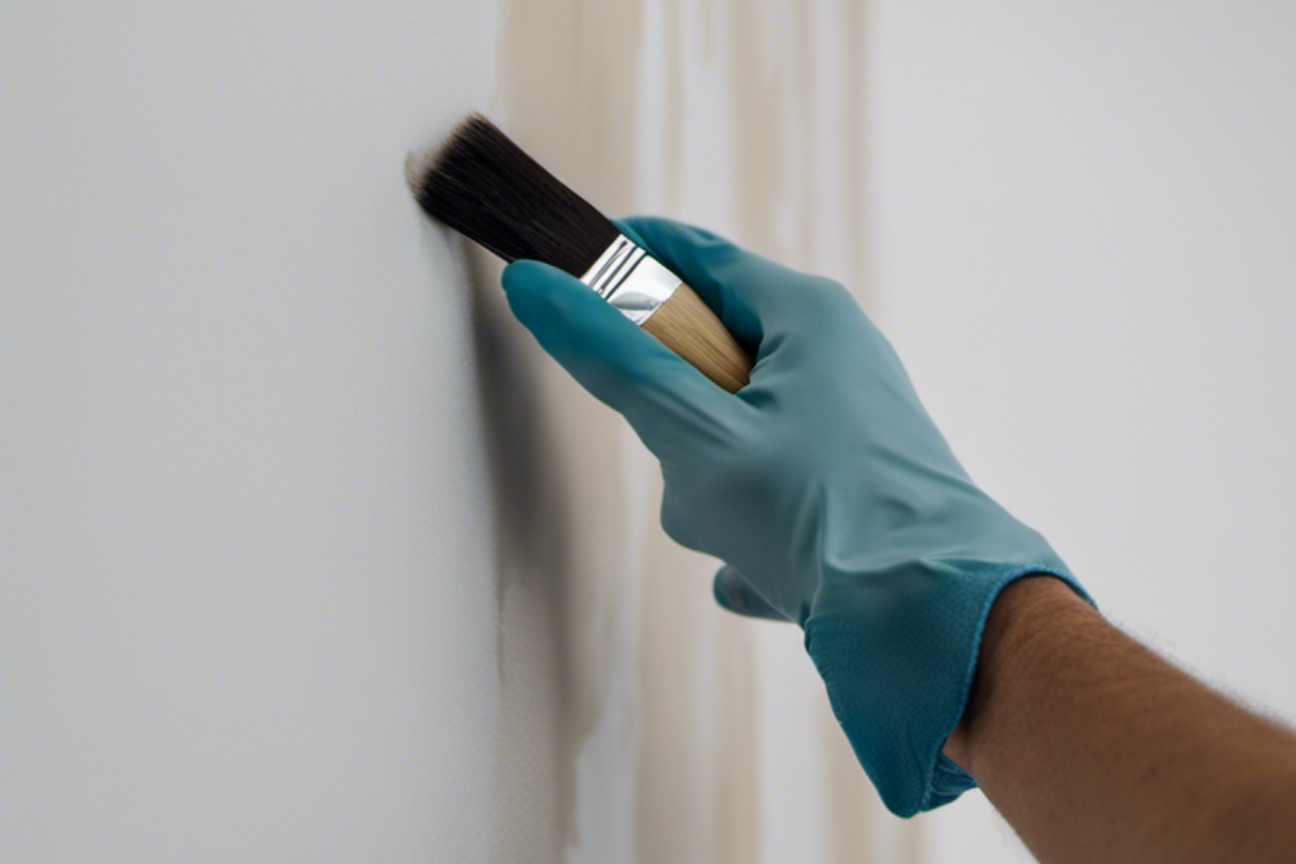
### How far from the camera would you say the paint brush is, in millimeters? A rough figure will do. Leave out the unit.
510

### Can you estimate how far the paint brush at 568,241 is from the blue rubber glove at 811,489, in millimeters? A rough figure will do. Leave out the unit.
103

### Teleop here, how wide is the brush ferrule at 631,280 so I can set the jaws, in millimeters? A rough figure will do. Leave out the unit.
24

